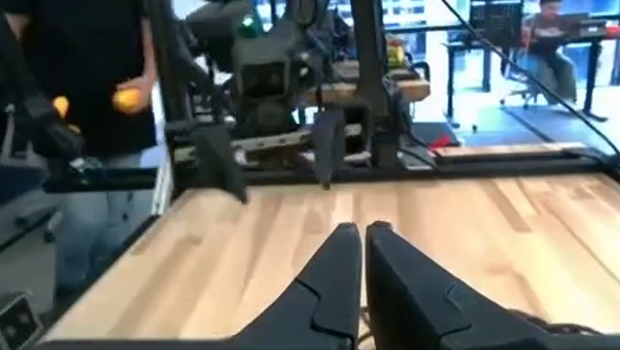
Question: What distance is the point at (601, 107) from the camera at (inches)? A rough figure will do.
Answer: 159 inches

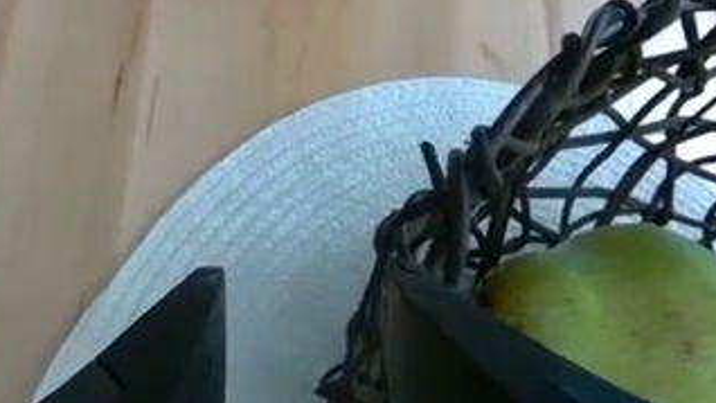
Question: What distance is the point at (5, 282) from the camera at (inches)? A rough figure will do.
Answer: 8 inches

